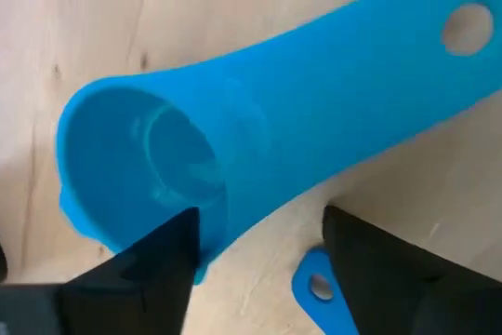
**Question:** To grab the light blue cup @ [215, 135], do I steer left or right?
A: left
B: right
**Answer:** A

